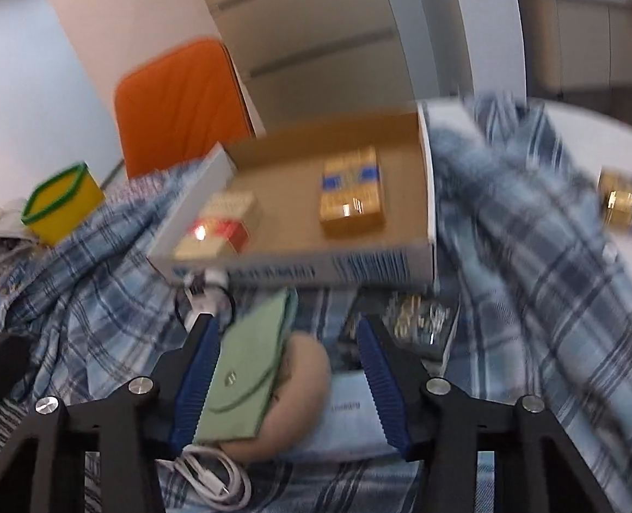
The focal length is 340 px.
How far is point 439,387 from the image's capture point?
7.7 cm

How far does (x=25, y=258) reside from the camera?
16.62 inches

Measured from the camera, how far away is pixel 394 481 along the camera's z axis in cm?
13.4

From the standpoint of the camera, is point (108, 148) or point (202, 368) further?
point (108, 148)

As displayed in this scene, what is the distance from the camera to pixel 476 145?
26.2 cm

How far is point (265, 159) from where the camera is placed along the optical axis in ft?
1.257

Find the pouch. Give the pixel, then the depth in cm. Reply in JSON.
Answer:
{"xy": [246, 374], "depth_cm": 17.0}

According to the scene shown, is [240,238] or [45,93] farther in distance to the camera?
[45,93]

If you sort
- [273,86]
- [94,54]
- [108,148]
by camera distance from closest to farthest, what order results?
[273,86], [94,54], [108,148]

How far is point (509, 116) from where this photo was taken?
0.968 feet

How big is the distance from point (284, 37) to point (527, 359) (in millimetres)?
994

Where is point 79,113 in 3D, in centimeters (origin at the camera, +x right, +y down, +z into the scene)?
(-221.5, -133.2, 236.1)

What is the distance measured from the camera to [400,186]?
0.287 metres

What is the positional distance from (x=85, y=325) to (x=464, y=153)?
39.6 centimetres

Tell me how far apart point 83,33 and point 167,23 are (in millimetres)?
508

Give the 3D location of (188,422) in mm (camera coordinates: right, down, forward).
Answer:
(-32, 45, 76)

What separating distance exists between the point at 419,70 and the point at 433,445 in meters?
1.660

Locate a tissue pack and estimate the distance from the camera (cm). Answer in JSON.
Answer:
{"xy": [345, 418], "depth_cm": 14.9}

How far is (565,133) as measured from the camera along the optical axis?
10.95 inches
